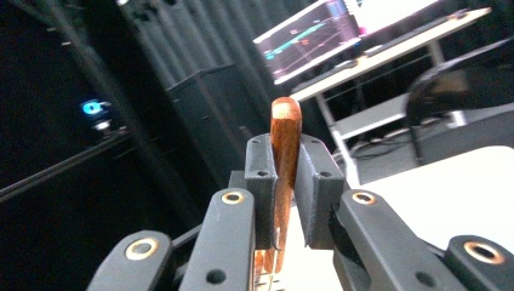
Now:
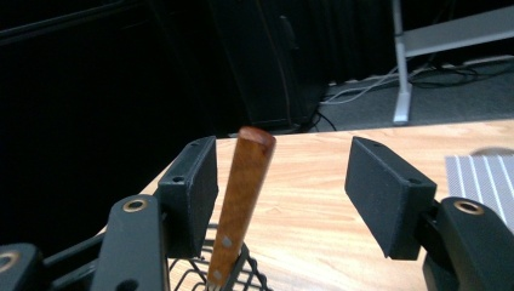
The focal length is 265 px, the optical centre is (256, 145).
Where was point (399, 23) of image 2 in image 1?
[330, 117]
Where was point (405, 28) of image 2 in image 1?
[335, 120]
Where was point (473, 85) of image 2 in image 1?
[397, 151]
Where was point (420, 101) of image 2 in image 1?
[364, 170]
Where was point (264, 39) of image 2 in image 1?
[231, 146]
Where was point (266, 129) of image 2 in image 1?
hidden
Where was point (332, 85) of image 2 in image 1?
hidden
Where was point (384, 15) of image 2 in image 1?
[318, 111]
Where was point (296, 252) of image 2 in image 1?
[291, 279]
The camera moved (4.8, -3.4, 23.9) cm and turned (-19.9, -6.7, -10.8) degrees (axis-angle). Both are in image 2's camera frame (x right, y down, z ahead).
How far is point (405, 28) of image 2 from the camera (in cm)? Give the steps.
Match in image 1: (335, 120)
Lens distortion: small
Without the rotation = (335, 120) rotated by (19.9, 6.7, 10.8) degrees = (393, 38)
Shift in x = 393 - 405 = -12 px
Pixels from centre = 393 - 256 = 137 px
Depth = (focal length · move right - pixels from centre · move ahead) / shift = (265 · 4.8 - 137 · 23.9) / (-12) = (1272 - 3274.3) / (-12) = -2002.3 / (-12) = 166.9 cm
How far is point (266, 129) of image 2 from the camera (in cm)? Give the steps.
Match in image 1: hidden, so can't triangulate
Depth by eye ≈ 174.3 cm
